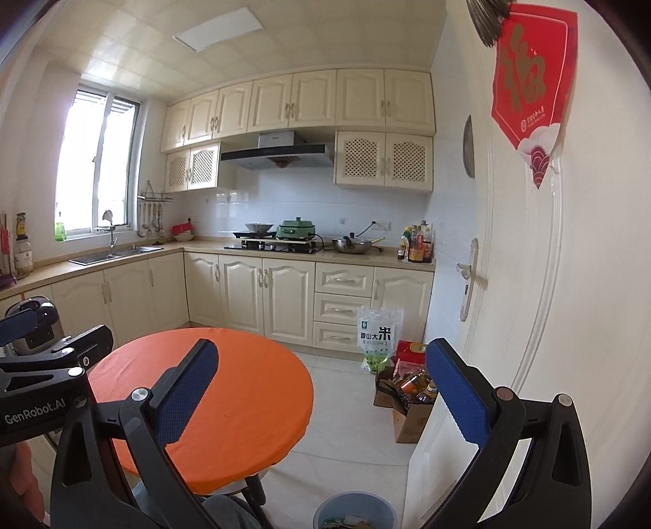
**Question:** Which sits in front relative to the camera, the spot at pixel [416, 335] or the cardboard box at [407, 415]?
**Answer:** the cardboard box at [407, 415]

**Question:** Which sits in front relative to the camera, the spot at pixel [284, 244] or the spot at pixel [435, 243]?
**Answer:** the spot at pixel [435, 243]

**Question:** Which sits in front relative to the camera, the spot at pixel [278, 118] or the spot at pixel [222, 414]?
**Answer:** the spot at pixel [222, 414]

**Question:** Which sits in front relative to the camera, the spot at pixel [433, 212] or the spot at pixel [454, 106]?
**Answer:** the spot at pixel [454, 106]

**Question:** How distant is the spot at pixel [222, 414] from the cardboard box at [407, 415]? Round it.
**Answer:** 0.9 metres

